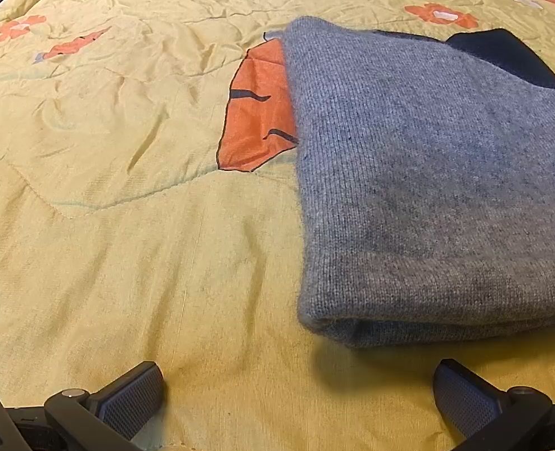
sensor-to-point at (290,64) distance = 8.9 inches
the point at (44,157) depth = 9.3 inches
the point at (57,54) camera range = 14.8 inches
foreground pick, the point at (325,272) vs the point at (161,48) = the point at (325,272)
